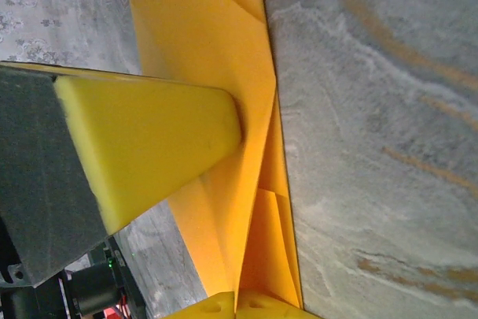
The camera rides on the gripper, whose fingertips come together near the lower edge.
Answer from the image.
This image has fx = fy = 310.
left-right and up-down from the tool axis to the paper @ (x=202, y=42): left by 1 centimetre, then up by 7 centimetres
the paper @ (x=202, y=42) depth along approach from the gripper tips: 3 centimetres
